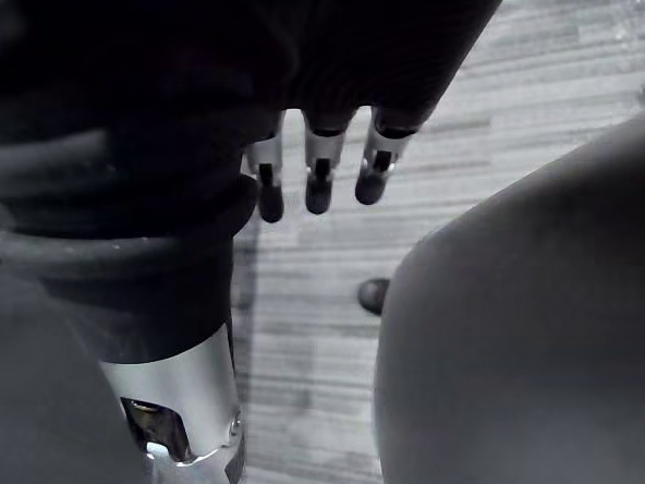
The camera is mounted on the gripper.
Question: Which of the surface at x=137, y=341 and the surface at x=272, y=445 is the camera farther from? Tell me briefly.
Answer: The surface at x=272, y=445 is further.

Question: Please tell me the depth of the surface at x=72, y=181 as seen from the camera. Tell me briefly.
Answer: I'd say 43 millimetres.

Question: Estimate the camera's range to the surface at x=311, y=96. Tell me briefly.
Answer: Estimated at 76 millimetres.

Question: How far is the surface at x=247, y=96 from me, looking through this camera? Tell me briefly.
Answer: Looks like 51 millimetres.

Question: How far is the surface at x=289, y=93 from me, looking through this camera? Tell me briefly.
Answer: Estimated at 66 millimetres.

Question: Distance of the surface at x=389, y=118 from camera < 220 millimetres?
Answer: yes

